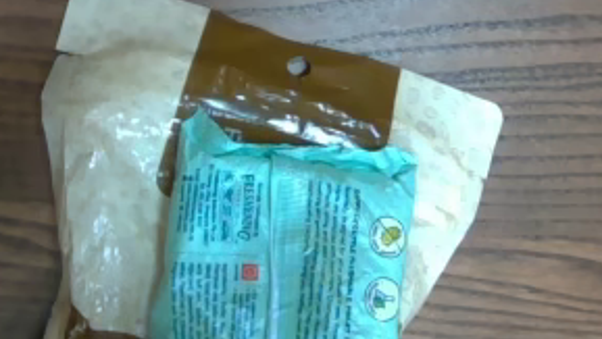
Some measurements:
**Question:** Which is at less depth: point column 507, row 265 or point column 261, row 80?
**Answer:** point column 261, row 80

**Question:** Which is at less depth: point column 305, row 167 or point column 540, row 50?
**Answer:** point column 305, row 167

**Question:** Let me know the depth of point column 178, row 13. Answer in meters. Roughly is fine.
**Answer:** roughly 0.23m

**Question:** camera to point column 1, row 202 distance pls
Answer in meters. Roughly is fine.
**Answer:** roughly 0.23m

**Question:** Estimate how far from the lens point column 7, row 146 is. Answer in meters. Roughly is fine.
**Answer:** roughly 0.23m

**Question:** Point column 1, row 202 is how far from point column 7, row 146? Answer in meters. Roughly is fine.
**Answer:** roughly 0.02m

